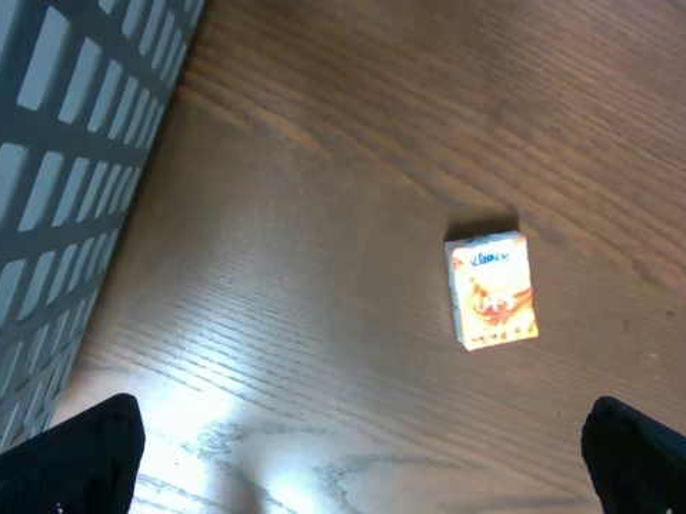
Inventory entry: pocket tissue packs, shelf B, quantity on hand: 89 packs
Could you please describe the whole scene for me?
A small orange and white packet with Kleenex branding rests on a brown wood-grain surface, with light reflecting off the surface near the bottom. On the left is part of a grey plastic basket with rows of slots. Two dark gripper fingers reach in from the lower corners.
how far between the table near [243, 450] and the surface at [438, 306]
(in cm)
I'd say 17.5 centimetres.
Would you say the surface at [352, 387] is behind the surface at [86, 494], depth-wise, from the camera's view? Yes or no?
yes
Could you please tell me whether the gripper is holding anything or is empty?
The gripper is empty, with its two fingers apart.
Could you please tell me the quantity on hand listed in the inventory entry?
89 packs
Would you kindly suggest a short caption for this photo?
A gripper's view of a small packet and a slotted basket on a wooden surface.
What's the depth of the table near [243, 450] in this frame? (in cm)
Approximately 33.6 centimetres.
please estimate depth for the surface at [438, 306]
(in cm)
That's 33.8 centimetres.
